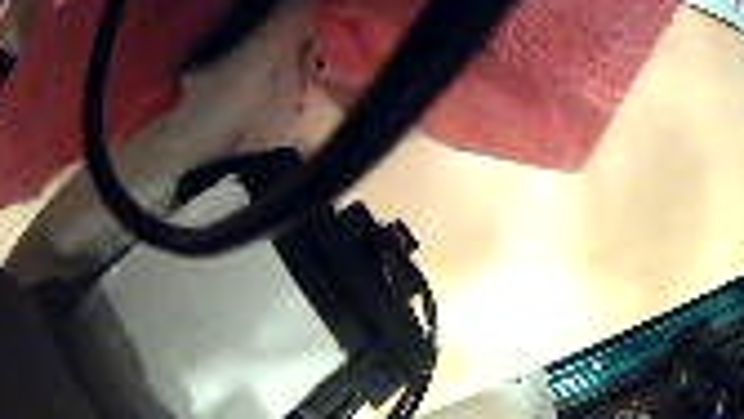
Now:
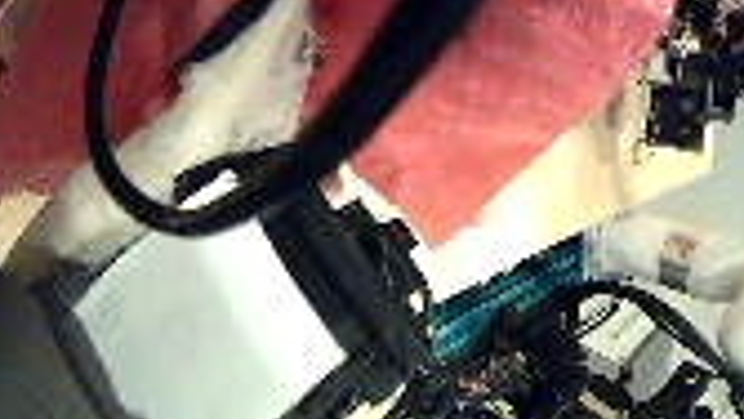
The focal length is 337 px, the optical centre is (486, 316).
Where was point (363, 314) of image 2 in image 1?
on the gripper
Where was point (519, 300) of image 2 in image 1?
[714, 319]
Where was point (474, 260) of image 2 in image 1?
[694, 273]
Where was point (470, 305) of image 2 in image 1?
[656, 322]
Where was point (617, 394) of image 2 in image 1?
out of view
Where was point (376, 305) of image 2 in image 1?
on the gripper
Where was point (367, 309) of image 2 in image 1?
on the gripper
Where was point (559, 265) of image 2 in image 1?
out of view
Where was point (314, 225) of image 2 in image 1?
on the gripper
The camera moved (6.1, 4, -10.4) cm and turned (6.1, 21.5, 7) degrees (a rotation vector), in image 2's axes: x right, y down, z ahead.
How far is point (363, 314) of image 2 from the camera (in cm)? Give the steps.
In image 1: it moves with the camera, so can't triangulate
Depth ~ 9.4 cm
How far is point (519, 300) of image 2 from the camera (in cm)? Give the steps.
In image 1: (714, 319)
Lens distortion: too large to triangulate
Depth ~ 46.9 cm
